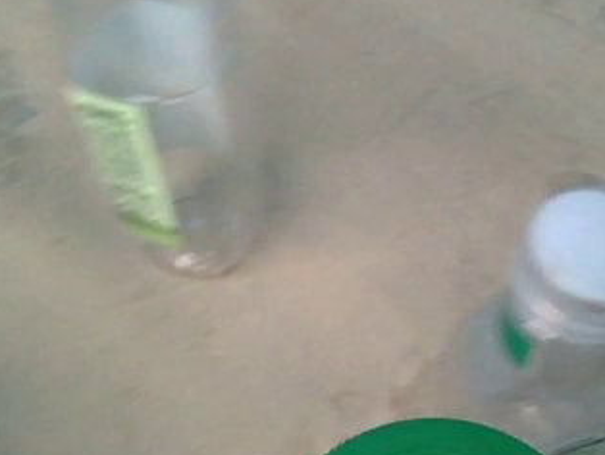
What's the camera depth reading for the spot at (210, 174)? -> about 33.4 centimetres
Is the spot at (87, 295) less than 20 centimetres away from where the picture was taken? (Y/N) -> N
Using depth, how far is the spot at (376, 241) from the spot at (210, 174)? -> about 10.1 centimetres
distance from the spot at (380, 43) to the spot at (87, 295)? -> about 24.0 centimetres
